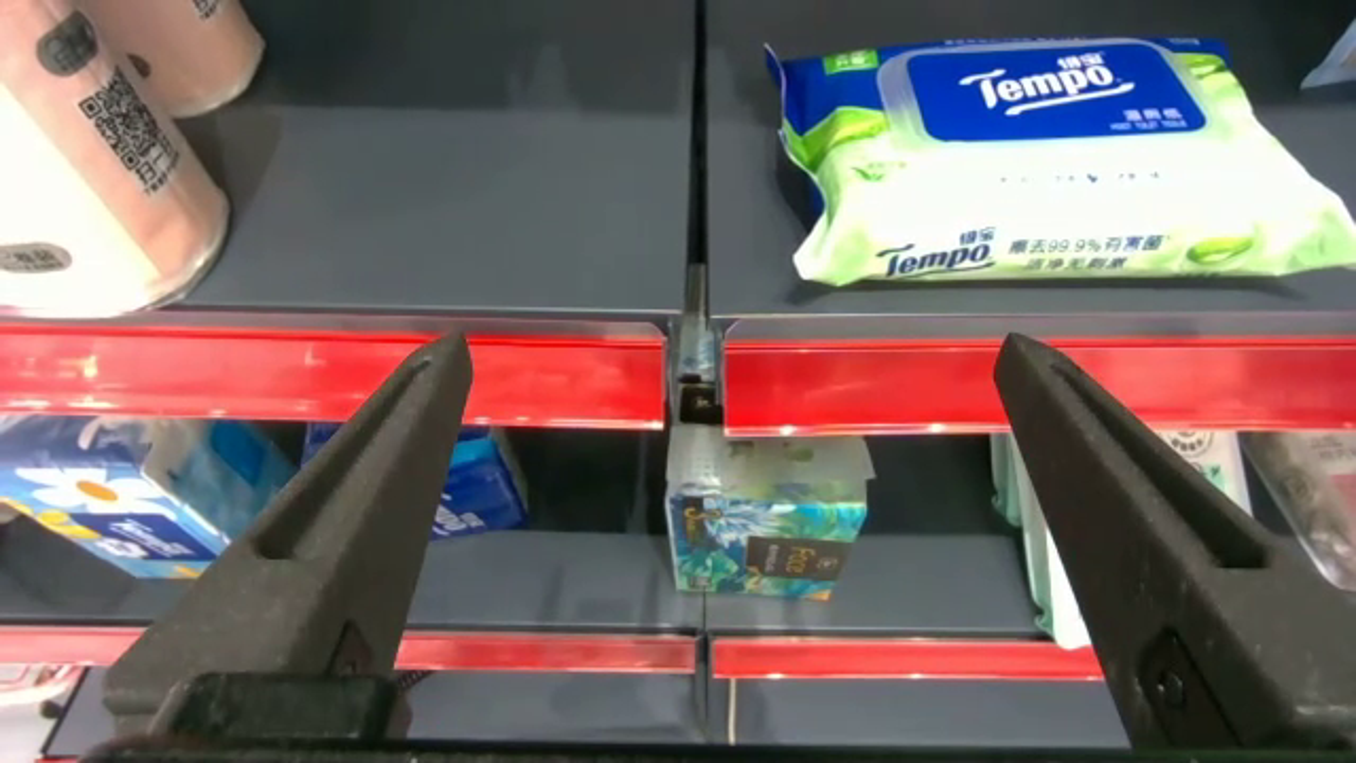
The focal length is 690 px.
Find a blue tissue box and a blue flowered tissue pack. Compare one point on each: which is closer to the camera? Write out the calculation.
Blue tissue box: at (482, 505), depth ≈ 60.6 cm
Blue flowered tissue pack: at (765, 501), depth ≈ 45.2 cm
Compare the depths: 45.2 < 60.6
Closer to the camera: blue flowered tissue pack
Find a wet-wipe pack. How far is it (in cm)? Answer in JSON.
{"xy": [1028, 157], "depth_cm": 24.0}
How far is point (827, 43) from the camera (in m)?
0.367
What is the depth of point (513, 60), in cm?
36.0
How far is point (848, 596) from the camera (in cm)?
60.2
